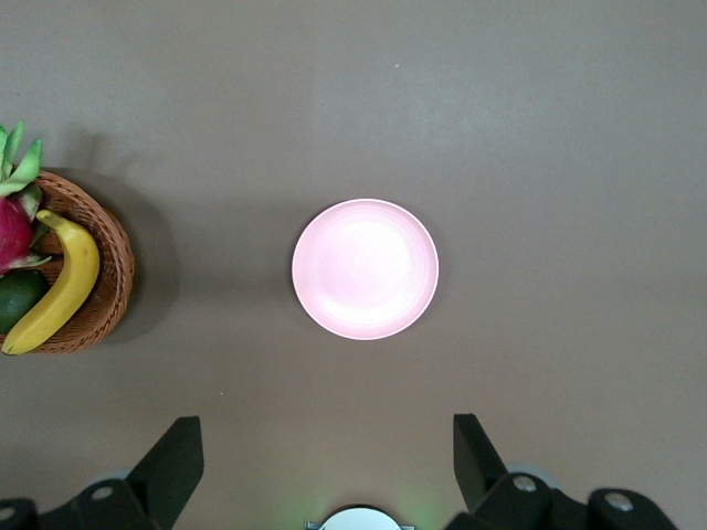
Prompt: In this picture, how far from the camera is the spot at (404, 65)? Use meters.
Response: Somewhere near 0.530 meters.

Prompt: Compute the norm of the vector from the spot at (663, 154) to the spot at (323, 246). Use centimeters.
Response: Best guess: 46.2 centimeters.

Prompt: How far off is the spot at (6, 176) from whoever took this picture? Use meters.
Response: It's roughly 0.450 meters from the lens.

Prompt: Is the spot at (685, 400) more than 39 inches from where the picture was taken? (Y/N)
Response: N

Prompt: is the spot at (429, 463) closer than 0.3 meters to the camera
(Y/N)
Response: N

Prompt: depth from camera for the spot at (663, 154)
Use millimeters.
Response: Roughly 552 millimeters from the viewpoint.

